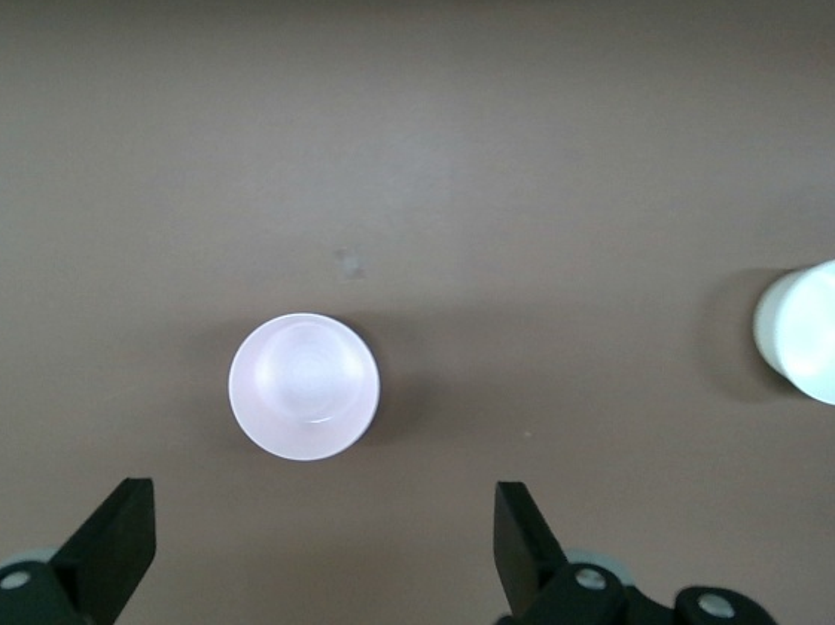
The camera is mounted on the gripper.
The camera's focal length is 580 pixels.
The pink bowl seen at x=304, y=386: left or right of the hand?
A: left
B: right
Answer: A
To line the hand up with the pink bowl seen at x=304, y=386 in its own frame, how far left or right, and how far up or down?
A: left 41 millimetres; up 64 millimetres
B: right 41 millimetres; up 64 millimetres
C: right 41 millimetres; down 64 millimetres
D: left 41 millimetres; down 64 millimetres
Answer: D
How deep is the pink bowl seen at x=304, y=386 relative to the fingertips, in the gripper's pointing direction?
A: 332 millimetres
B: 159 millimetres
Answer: A
